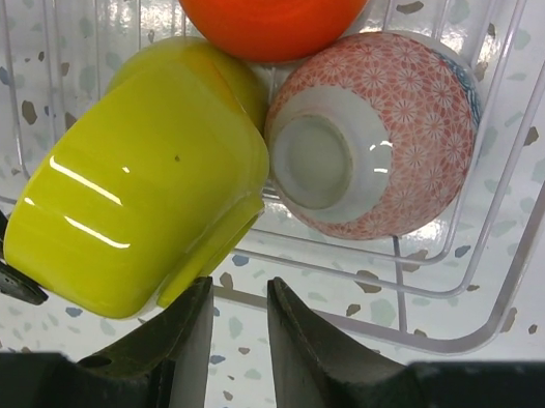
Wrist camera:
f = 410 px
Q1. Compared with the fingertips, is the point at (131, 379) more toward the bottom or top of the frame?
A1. The point at (131, 379) is nearer the bottom of the frame than the fingertips.

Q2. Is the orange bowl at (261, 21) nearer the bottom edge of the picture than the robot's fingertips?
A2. Nope.

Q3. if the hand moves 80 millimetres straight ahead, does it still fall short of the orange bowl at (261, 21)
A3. Yep

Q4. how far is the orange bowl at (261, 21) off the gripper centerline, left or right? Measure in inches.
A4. I need to move sideways to line up with the orange bowl at (261, 21), and the move is 0.4 inches right.

